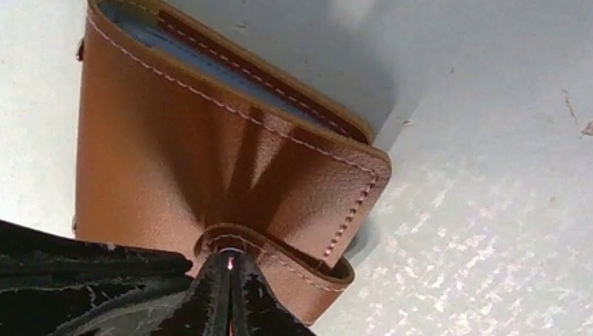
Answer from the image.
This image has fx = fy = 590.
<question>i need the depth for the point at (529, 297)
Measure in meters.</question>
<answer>0.142 m</answer>
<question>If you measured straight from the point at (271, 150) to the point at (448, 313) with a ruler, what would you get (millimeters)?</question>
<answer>67 mm</answer>
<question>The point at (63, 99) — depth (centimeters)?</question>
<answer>17.2 cm</answer>
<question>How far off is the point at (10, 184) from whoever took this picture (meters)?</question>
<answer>0.214 m</answer>
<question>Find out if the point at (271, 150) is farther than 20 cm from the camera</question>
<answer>No</answer>
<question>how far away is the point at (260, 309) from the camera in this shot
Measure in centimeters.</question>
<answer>10.3 cm</answer>
